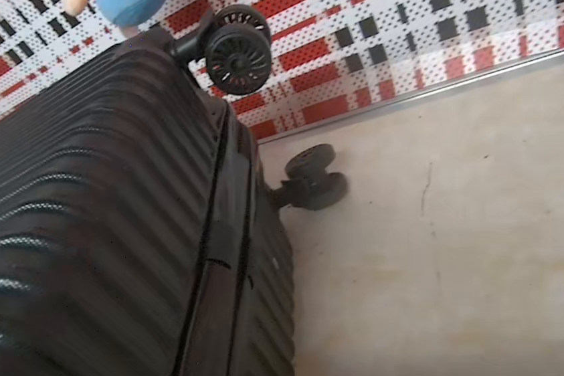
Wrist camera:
To grasp the wheel at 237,52, the gripper must open about 4.9 cm.
From the viewpoint of this photo, the suitcase at 59,306 is 17.0 cm away.
A string stretched from the wheel at 237,52 to the suitcase at 59,306 would measure 24.0 cm.
